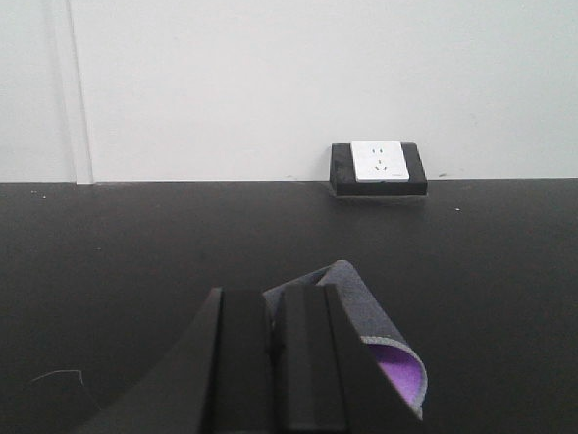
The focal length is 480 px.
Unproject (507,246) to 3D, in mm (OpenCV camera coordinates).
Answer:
(272, 37, 622)

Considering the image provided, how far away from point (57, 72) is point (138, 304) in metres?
0.498

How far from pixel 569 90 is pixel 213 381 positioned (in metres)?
0.929

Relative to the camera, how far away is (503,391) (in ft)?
1.243

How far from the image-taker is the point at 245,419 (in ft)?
0.262

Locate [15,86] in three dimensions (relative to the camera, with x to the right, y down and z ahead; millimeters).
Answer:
(-450, -214, 781)

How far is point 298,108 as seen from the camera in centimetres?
82.3

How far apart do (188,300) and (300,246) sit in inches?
6.95

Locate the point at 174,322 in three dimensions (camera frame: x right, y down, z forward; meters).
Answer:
(-0.106, 0.098, 0.449)

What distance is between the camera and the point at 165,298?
489 millimetres

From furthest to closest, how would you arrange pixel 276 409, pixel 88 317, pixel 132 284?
pixel 132 284
pixel 88 317
pixel 276 409

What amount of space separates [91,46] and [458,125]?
62.7 cm

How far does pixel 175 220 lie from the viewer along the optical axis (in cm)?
68.3

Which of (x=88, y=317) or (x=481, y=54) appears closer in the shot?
(x=88, y=317)

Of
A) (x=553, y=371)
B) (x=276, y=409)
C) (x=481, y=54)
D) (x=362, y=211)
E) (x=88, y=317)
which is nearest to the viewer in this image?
(x=276, y=409)

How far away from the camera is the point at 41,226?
65.4cm

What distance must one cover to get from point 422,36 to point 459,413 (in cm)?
62.0

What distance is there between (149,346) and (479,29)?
2.308 feet

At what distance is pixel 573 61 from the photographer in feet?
2.690

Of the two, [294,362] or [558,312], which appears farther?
[558,312]

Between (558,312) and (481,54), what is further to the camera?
(481,54)

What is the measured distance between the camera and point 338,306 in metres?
0.108

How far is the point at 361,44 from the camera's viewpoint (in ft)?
2.593
